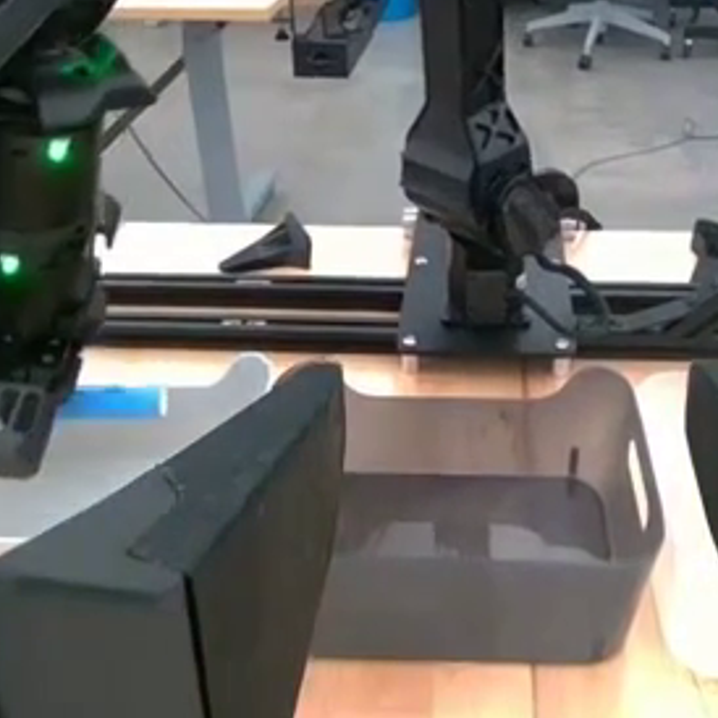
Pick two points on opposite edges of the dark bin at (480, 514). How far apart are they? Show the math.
Real size ≈ 14.7 cm
Edges: (485, 660), (492, 396)
Size in pixels = √((492 - 485)² + (660 - 396)²) = 264 px
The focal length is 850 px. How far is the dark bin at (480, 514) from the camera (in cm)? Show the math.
Depth = focal length · real size / size in pixels = 850 · 14.7 / 264 = 47.3 cm
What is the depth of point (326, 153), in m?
2.82
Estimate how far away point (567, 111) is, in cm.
319.3
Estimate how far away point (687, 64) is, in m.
3.64
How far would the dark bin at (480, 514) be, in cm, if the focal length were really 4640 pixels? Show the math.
Depth = focal length · real size / size in pixels = 4640 · 14.7 / 264 = 258.4 cm
